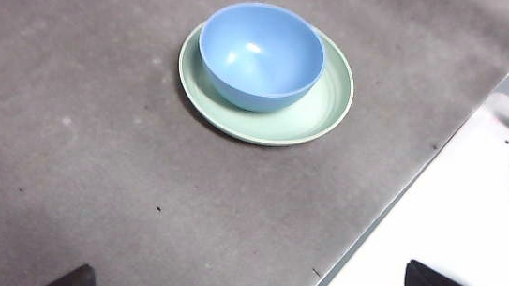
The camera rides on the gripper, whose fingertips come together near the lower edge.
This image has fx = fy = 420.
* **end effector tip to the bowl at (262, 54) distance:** 42.2 centimetres
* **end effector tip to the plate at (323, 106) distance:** 39.8 centimetres
